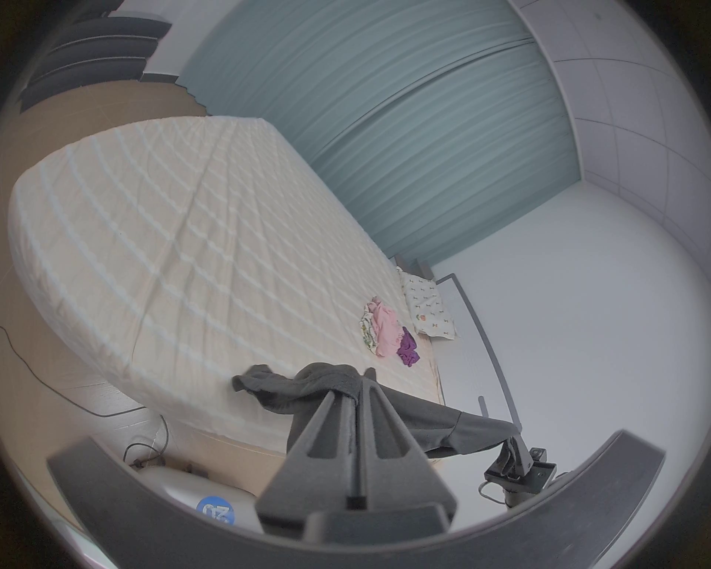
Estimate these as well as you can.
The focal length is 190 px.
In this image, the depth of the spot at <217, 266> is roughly 0.379 m.
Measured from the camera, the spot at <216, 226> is 0.410 m away.
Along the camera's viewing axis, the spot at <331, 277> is 0.774 m out.
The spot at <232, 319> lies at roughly 0.359 m from the camera.
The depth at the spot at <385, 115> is 1.208 m.
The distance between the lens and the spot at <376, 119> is 1.232 m.
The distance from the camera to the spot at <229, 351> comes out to 0.321 m.
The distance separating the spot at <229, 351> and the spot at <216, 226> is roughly 0.310 m.
